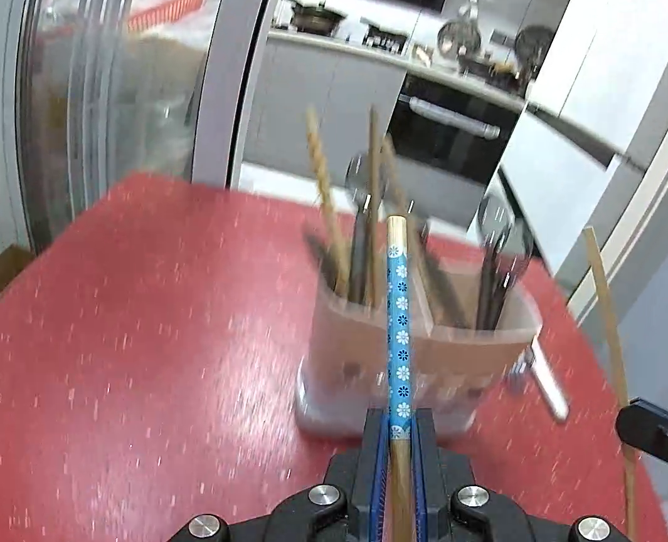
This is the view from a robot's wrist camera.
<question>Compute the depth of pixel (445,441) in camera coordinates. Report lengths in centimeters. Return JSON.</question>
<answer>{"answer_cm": 30.2}</answer>
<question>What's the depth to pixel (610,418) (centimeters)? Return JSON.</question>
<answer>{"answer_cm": 35.0}</answer>
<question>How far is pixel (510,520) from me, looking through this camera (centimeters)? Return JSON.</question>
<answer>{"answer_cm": 6.0}</answer>
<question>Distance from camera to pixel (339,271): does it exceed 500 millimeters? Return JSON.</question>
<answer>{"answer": false}</answer>
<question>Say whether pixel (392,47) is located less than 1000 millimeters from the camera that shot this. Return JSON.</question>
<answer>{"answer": false}</answer>
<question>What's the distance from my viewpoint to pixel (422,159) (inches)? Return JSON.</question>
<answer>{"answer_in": 75.6}</answer>
